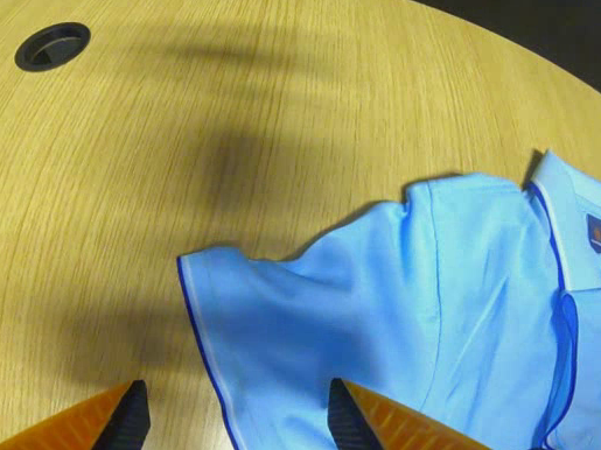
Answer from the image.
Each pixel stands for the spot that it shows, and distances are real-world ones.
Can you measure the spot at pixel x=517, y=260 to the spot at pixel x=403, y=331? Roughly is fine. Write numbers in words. nine centimetres
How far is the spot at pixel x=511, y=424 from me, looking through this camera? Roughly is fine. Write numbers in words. seventeen centimetres
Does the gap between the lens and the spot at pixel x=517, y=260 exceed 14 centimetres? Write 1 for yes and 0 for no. 1
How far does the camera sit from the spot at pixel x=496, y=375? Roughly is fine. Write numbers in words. eighteen centimetres
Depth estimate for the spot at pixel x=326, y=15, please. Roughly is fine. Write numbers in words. twenty-five centimetres
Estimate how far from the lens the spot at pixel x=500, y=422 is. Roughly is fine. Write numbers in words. seventeen centimetres
